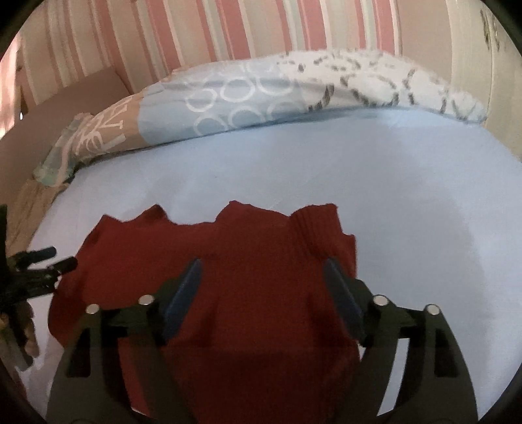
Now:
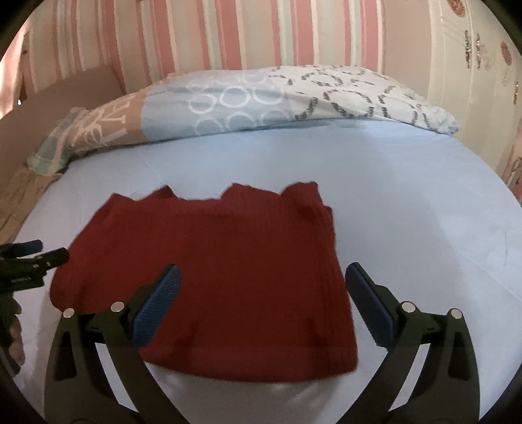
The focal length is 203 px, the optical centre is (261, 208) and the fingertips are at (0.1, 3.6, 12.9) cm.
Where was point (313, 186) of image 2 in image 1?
[330, 208]
